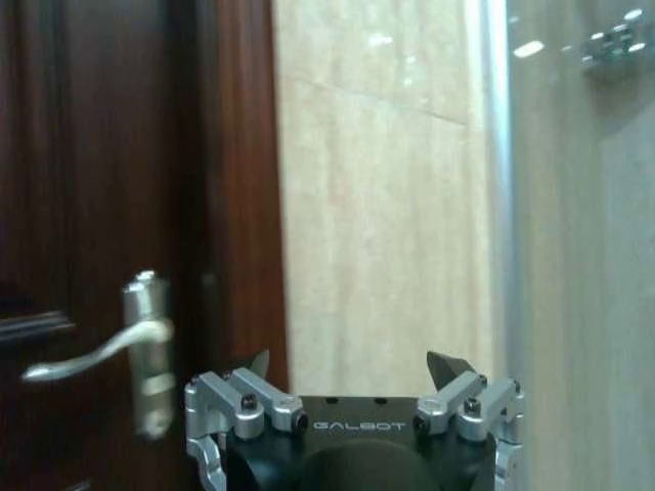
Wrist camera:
What's the z-distance of the spot at [148, 25] from the camera? Tell me briefly.

17.2 in, roughly.

Where in the image can you see a metal lever handle?

[114, 347]

Find the depth of the spot at [271, 181]. Answer in a sentence.

The camera is 16.2 in from the spot at [271, 181].

